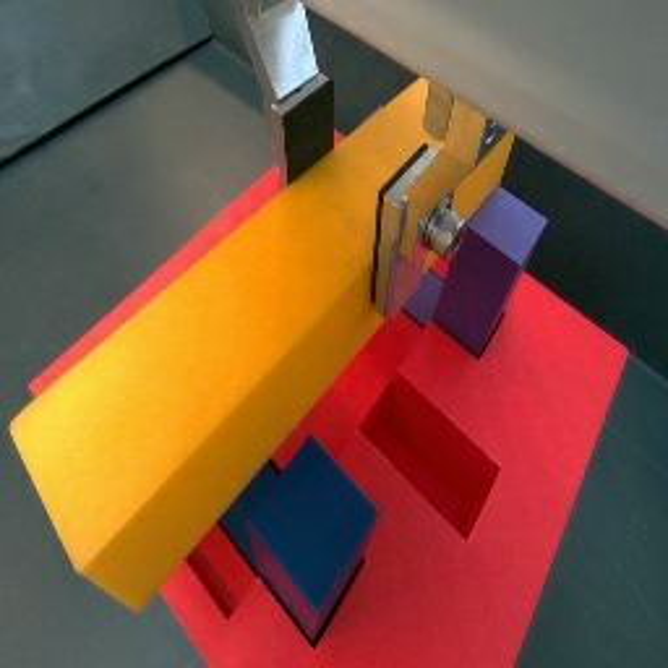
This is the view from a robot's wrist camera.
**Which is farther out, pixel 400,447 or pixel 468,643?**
Pixel 400,447.

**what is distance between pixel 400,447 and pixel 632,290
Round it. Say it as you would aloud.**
Eighteen centimetres.

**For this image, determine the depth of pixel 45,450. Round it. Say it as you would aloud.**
Nine centimetres.

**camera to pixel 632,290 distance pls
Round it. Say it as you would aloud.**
Twenty-seven centimetres.

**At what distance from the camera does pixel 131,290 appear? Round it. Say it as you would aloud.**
Thirty centimetres.

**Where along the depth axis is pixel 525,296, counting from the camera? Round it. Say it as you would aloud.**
Twenty-four centimetres.

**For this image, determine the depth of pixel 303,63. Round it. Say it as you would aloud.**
Thirteen centimetres.

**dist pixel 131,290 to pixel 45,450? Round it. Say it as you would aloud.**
Twenty-two centimetres.

